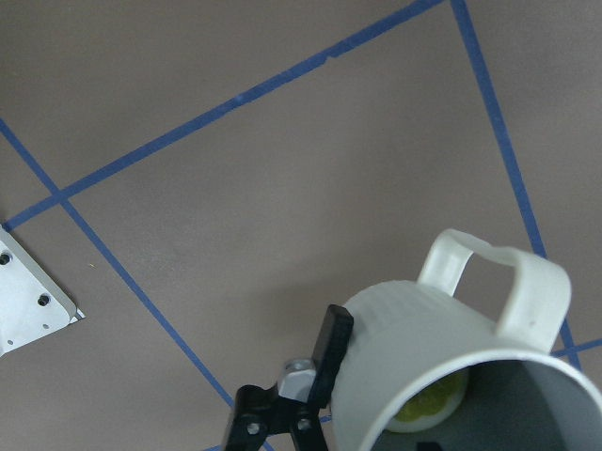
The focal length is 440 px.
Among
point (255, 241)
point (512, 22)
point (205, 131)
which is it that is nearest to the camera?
point (512, 22)

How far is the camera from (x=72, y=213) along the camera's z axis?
44.4cm

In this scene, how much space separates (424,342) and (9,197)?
441 mm

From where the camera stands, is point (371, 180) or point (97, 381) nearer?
point (371, 180)

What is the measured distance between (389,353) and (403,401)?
2.3 cm

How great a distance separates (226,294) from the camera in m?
0.477

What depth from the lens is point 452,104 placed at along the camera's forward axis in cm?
36.2

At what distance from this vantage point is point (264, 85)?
367 mm

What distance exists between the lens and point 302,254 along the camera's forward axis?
0.444 metres

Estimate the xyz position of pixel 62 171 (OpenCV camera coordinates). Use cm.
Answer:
(-23.1, -5.4, 42.2)

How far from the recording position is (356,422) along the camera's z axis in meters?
0.172

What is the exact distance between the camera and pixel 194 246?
1.478 feet

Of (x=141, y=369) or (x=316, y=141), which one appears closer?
(x=316, y=141)

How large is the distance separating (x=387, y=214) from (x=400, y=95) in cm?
11.1

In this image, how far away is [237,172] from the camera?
407 millimetres

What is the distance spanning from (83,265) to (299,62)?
317mm

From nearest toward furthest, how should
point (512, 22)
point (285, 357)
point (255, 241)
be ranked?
point (512, 22)
point (255, 241)
point (285, 357)

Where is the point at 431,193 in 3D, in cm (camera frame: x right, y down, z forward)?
(12.0, -3.1, 40.1)

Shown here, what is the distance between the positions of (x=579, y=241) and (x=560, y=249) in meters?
0.018

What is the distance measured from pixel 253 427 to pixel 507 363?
0.131m

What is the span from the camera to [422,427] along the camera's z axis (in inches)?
9.75

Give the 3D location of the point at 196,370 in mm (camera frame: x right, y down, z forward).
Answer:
(-129, 177, 538)

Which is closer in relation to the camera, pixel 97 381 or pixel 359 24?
pixel 359 24
